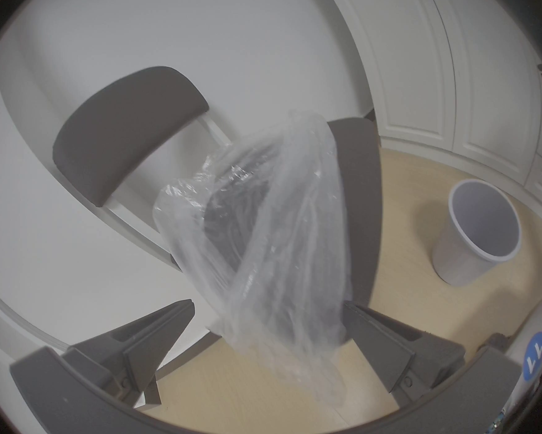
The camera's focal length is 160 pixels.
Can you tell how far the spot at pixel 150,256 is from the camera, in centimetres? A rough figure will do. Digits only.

30

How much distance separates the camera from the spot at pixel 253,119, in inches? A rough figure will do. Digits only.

23

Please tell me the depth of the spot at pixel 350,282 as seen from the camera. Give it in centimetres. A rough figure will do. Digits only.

12

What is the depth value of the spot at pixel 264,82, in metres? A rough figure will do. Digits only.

0.54

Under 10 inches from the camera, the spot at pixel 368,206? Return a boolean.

true

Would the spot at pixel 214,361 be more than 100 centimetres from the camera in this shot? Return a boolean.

false

